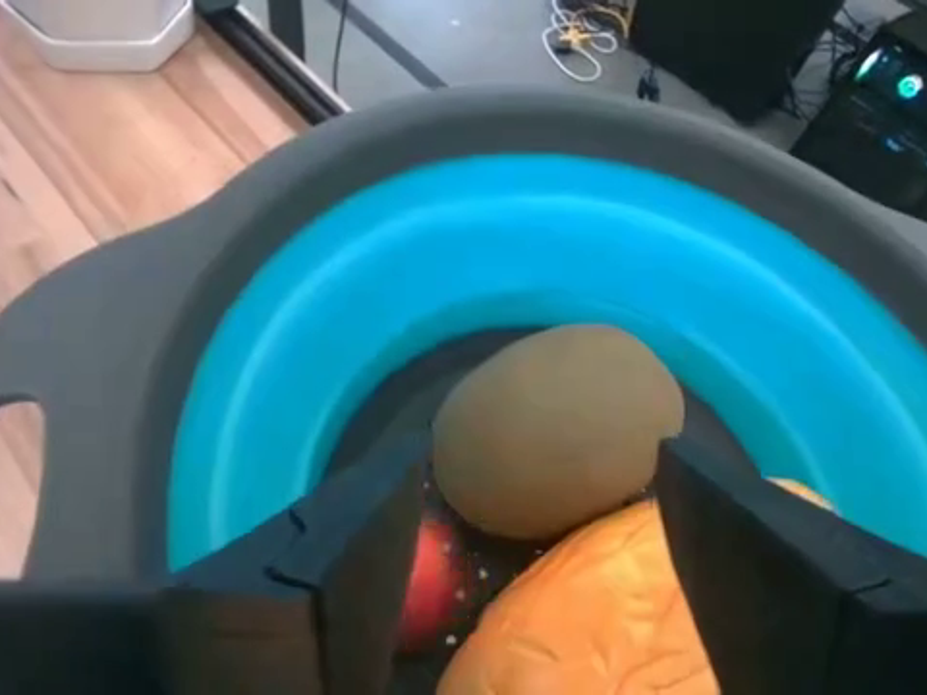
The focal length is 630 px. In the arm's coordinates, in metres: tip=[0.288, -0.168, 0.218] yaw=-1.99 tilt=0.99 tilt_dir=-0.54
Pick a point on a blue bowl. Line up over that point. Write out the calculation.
Blue bowl: at (267, 331)
Spot straight below the gripper: (420, 672)
Offset right in the image ≈ -0.057 m
Offset up in the image ≈ 0.035 m
Image right, in the arm's axes = (cos(yaw), sin(yaw)) = (cos(-1.99), sin(-1.99)) = (-0.407, -0.913)
Image up, in the arm's axes = (-sin(yaw), cos(yaw)) = (0.913, -0.407)
Move = offset right × image right + offset up × image up = -0.057 × (-0.407, -0.913) + 0.035 × (0.913, -0.407) = (0.055, 0.038) m
New position = tip + move = (0.288, -0.168) + (0.055, 0.038) = (0.343, -0.130) m
Length of the move = √(0.055² + 0.038²) = 0.067 m
Lined up before the move (within 0.02 m)? 0.067 ≥ 0.02, so no
